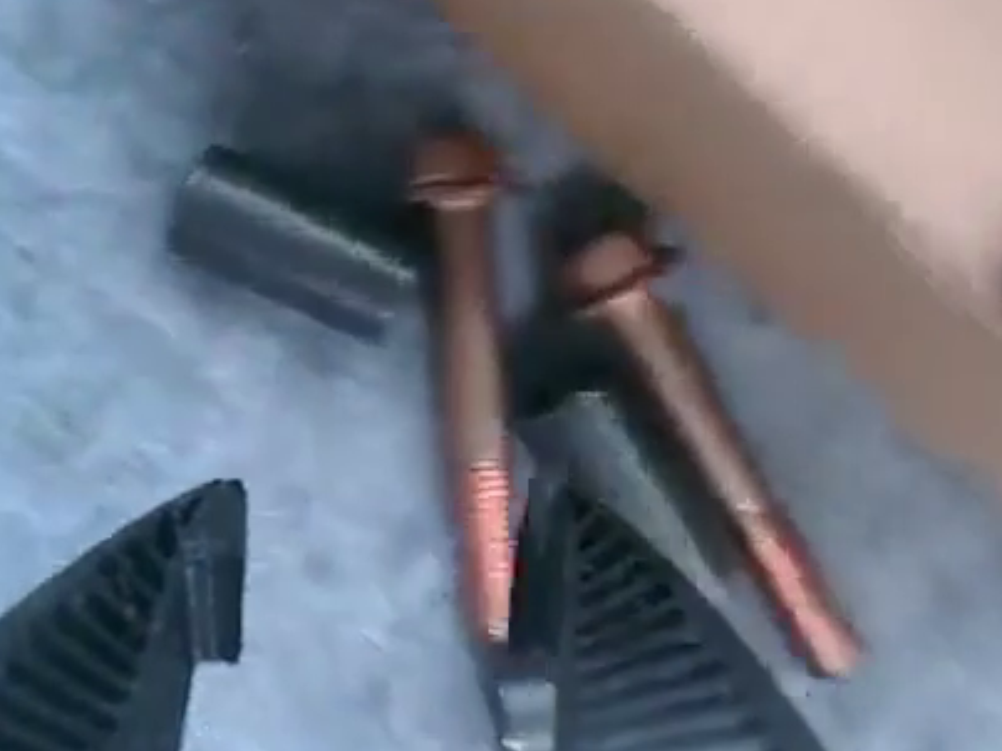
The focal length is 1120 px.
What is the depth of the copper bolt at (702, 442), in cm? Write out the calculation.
True size ≈ 7.3 cm
Edge pixels: (598, 239), (821, 673)
Apparent size = √((821 - 598)² + (673 - 239)²) = 488 px
Depth = focal length · true size / apparent size = 1120 · 7.3 / 488 = 16.8 cm
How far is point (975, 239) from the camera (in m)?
0.176
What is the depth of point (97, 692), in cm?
9.2
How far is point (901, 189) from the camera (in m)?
0.176
